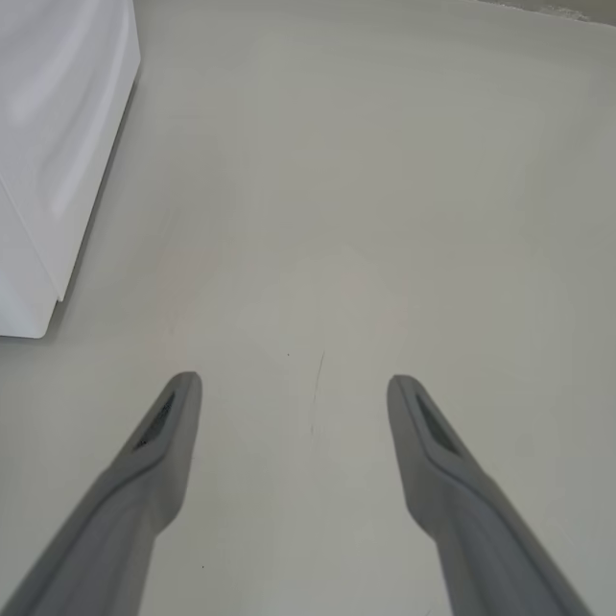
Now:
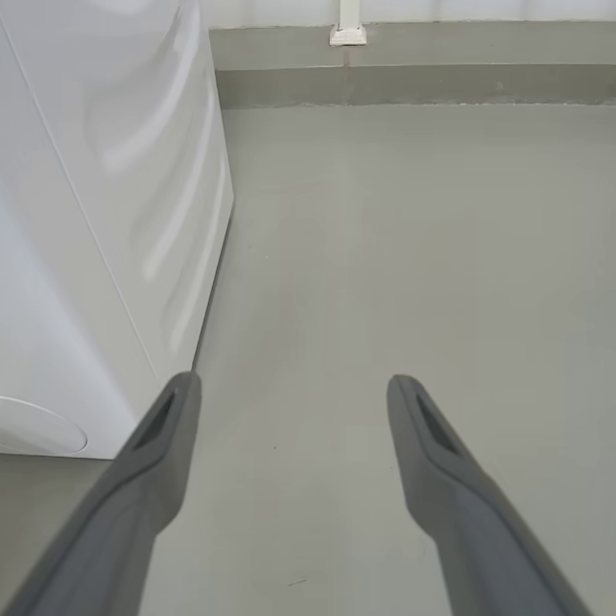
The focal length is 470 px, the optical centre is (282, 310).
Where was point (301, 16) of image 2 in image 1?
out of view
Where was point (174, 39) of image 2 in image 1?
out of view
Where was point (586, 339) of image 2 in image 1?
[485, 240]
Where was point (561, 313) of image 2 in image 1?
[466, 214]
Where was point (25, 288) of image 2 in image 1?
out of view
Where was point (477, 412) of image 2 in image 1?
[373, 302]
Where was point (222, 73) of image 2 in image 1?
out of view
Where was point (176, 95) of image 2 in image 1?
out of view
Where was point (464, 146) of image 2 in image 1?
[398, 35]
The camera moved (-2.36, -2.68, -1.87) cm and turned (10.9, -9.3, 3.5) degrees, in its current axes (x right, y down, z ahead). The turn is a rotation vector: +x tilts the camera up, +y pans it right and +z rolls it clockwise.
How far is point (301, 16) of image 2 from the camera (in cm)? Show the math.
In image 1: out of view, so can't triangulate
Depth by eye ≈ 89.4 cm
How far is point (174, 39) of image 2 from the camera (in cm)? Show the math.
In image 1: out of view, so can't triangulate
Depth by eye ≈ 39.4 cm
